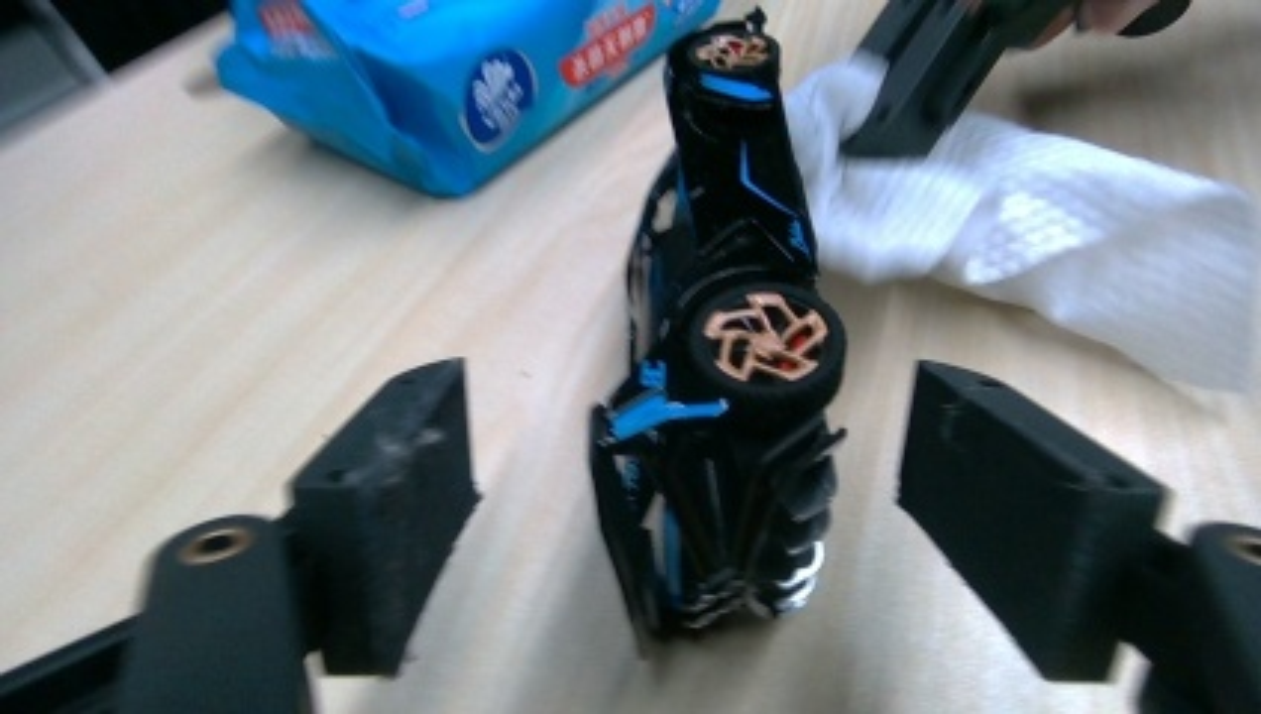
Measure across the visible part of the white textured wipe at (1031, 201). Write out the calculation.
Physical size ~ 3.9 cm
Edges: (997, 297), (1055, 138)
Size in the image = sqrt((1055 - 997)**2 + (297 - 138)**2) = 169 px
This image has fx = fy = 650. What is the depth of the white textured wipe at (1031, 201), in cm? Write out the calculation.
Depth = focal length * physical size / size in the image = 650 * 3.9 / 169 = 15.0 cm
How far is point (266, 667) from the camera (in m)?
0.047
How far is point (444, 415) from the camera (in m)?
0.084
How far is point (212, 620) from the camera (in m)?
0.051
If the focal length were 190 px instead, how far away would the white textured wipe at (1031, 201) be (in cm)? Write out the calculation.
Depth = focal length * physical size / size in the image = 190 * 3.9 / 169 = 4.4 cm
